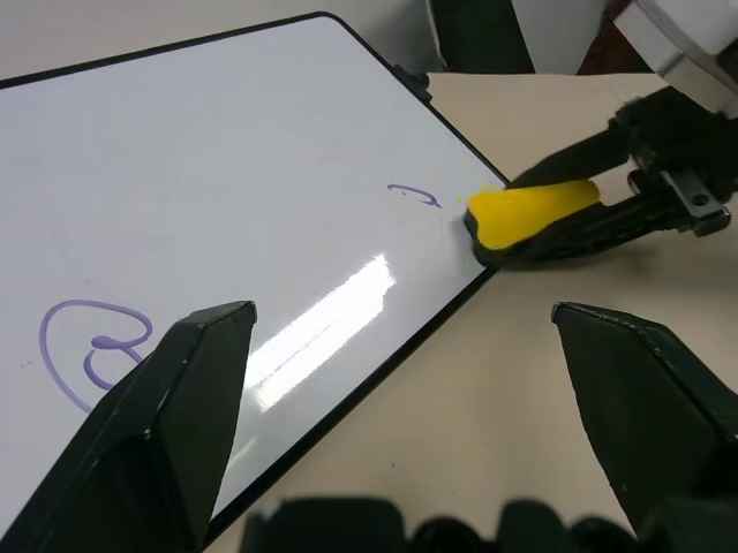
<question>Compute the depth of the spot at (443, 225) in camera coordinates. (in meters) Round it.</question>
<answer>About 0.24 meters.</answer>
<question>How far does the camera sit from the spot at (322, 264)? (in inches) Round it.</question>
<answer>It's roughly 8 inches from the lens.</answer>
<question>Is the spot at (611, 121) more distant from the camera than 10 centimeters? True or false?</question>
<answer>true</answer>
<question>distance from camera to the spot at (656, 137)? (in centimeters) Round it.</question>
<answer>The camera is 20 centimeters from the spot at (656, 137).</answer>
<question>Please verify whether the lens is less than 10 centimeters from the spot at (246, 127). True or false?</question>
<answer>false</answer>
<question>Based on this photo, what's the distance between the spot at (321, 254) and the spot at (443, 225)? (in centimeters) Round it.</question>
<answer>They're about 7 centimeters apart.</answer>
